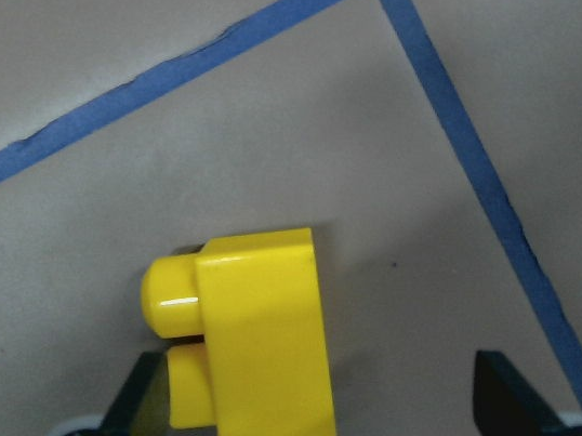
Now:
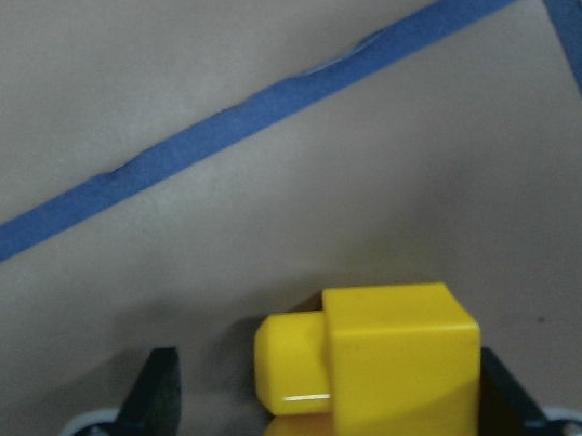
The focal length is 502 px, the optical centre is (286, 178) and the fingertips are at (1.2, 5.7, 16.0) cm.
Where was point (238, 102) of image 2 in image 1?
[128, 80]
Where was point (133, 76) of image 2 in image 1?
[42, 61]
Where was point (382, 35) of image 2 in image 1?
[244, 23]
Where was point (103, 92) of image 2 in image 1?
[18, 75]
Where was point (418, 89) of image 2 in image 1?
[276, 67]
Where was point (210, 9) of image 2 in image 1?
[104, 6]
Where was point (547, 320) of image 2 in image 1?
[399, 265]
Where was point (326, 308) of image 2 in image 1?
[202, 248]
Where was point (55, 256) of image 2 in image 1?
out of view
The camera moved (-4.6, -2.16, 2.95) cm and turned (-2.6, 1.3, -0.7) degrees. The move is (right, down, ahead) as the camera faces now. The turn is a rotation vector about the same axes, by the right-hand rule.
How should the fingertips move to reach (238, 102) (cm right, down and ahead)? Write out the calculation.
Same point in image 1: (128, 80)
Lens distortion: small
Without the rotation = (128, 80) rotated by (2.6, -1.3, 0.7) degrees = (115, 53)
Disparity in x = 115 - 238 = -123 px
Pixels from centre = 115 - 286 = -171 px
Depth = (focal length × move right - pixels from centre × move ahead) / disparity = (502 × (-4.6) - (-171) × 2.95) / (-123) = (-2309.2 - (-504.45)) / (-123) = -1804.75 / (-123) = 14.7 cm
Right of the camera = (x - centre x) × depth / focal length = (238 - 286) × 14.7 / 502 = -1.4 cm
Down from the camera = (y - centre y) × depth / focal length = (102 - 178) × 14.7 / 502 = -2.2 cm
From the fingertips = (right, down, depth) - fingertips = (-1.4, -2.2, 14.7) - (1.2, 5.7, 16.0) = (-2.6, -7.9, -1.3) cm
Would closing now pinch that exact spot? no
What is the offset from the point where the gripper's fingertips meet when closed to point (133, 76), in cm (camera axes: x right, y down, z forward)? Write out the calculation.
Same point in image 1: (42, 61)
Lens distortion: small
Without the rotation = (42, 61) rotated by (2.6, -1.3, 0.7) degrees = (26, 32)
Disparity in x = 26 - 133 = -107 px
Pixels from centre = 26 - 286 = -260 px
Depth = (focal length × move right - pixels from centre × move ahead) / disparity = (502 × (-4.6) - (-260) × 2.95) / (-107) = (-2309.2 - (-767)) / (-107) = -1542.2 / (-107) = 14.4 cm
Right of the camera = (x - centre x) × depth / focal length = (133 - 286) × 14.4 / 502 = -4.4 cm
Down from the camera = (y - centre y) × depth / focal length = (76 - 178) × 14.4 / 502 = -2.9 cm
From the fingertips = (right, down, depth) - fingertips = (-4.4, -2.9, 14.4) - (1.2, 5.7, 16.0) = (-5.6, -8.6, -1.6) cm
Would closing now pinch that exact spot? no
